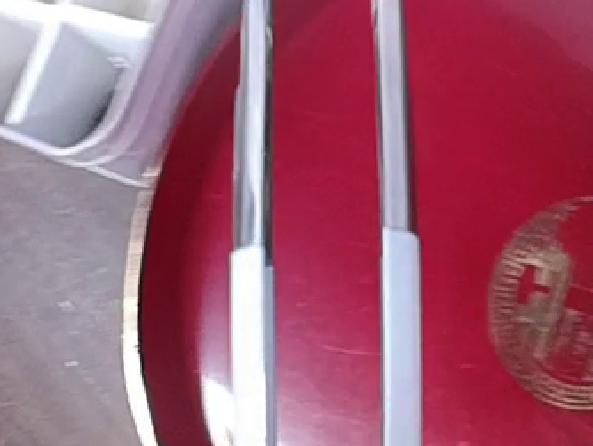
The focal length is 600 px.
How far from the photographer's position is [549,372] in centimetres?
18.1

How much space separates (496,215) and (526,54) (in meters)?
0.06

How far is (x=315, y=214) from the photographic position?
20.5cm

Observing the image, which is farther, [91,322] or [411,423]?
[91,322]

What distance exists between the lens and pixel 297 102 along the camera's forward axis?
21.0 cm

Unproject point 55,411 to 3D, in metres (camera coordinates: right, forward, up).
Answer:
(-0.099, 0.229, -0.080)

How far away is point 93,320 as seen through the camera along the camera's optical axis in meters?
0.23

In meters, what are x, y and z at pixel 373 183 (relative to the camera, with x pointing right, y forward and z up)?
(0.026, 0.201, 0.013)

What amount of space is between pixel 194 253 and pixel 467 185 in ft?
0.32

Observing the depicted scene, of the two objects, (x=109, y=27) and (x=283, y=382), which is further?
(x=283, y=382)

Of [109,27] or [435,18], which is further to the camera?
[435,18]

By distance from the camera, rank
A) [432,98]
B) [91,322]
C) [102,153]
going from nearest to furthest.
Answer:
1. [102,153]
2. [432,98]
3. [91,322]

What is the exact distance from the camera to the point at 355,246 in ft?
0.66

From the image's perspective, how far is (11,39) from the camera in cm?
22.0

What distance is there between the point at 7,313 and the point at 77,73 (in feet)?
0.36

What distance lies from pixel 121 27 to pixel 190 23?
0.89 inches

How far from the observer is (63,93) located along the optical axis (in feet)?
0.66

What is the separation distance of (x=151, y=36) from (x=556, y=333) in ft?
0.51

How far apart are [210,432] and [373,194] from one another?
102 mm

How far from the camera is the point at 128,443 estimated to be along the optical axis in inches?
8.65

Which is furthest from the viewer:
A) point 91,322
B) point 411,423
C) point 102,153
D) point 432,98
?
point 91,322

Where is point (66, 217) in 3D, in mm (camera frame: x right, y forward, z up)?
(-94, 235, 1)

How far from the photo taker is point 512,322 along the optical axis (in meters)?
0.18
